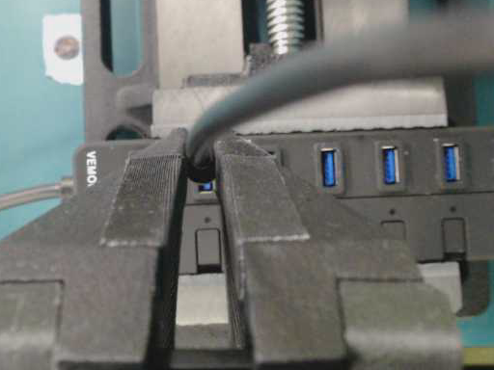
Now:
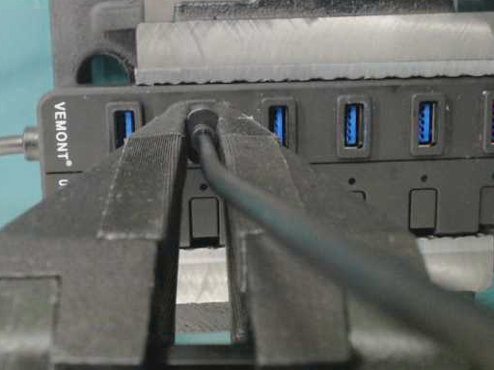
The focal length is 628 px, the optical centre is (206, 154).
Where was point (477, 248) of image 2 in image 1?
[444, 273]
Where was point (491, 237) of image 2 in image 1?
[456, 264]
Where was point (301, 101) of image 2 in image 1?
[285, 149]
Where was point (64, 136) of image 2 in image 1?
[94, 178]
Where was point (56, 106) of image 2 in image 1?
[88, 154]
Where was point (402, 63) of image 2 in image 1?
[366, 117]
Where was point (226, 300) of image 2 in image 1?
[227, 318]
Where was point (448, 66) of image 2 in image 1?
[403, 119]
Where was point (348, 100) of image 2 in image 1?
[323, 147]
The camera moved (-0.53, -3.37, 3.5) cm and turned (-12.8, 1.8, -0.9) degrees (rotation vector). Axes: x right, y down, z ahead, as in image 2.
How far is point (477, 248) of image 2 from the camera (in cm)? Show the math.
Same point in image 1: (444, 273)
Lens distortion: small
Without the rotation = (444, 273) rotated by (12.8, -1.8, 0.9) degrees = (417, 134)
Shift in y = 134 − 248 = -114 px
Pixels from centre = 134 − 154 = -20 px
Depth = (focal length × move down − pixels from centre × move ahead) / shift = (628 × (-3.37) − (-20) × 3.5) / (-114) = (-2116.36 − (-70)) / (-114) = -2046.36 / (-114) = 18.0 cm
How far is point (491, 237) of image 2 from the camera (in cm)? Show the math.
Same point in image 1: (456, 264)
Lens distortion: small
Without the rotation = (456, 264) rotated by (12.8, -1.8, 0.9) degrees = (429, 126)
Shift in y = 126 − 237 = -111 px
Pixels from centre = 126 − 154 = -28 px
Depth = (focal length × move down − pixels from centre × move ahead) / shift = (628 × (-3.37) − (-28) × 3.5) / (-111) = (-2116.36 − (-98)) / (-111) = -2018.36 / (-111) = 18.2 cm
